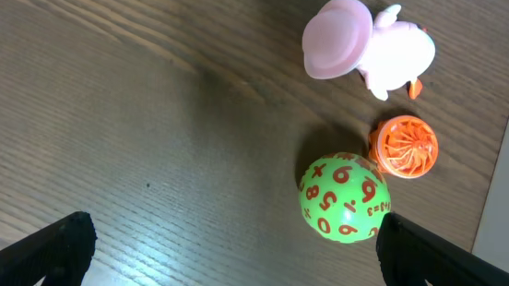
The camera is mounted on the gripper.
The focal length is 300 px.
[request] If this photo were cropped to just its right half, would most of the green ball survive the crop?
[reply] yes
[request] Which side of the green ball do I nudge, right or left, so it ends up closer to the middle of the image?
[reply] right
